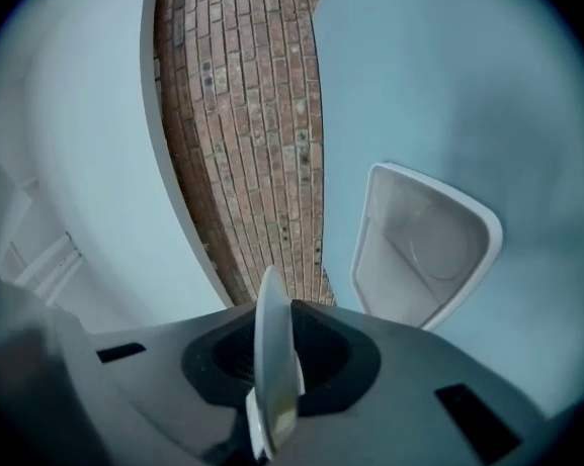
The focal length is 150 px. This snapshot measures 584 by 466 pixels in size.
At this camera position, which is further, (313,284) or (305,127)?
(313,284)

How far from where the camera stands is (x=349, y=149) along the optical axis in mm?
383

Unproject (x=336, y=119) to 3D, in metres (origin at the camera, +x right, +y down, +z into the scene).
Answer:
(0.148, -0.367, 0.421)

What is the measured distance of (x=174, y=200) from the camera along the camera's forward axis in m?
0.567

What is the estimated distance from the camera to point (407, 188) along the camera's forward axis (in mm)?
183

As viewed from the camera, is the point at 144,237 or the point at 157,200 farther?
the point at 144,237

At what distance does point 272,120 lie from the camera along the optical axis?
540mm

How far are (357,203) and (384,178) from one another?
16.0 centimetres

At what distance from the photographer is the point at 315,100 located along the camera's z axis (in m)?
0.504

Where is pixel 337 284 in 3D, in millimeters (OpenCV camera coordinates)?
(203, 230, 653)

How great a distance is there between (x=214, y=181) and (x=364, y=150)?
640 mm

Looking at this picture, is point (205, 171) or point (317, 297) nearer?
point (205, 171)

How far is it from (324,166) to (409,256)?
566mm

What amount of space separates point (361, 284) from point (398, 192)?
259mm

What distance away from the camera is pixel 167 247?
665 millimetres

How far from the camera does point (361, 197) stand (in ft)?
1.184

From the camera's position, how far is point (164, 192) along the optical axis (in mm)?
518
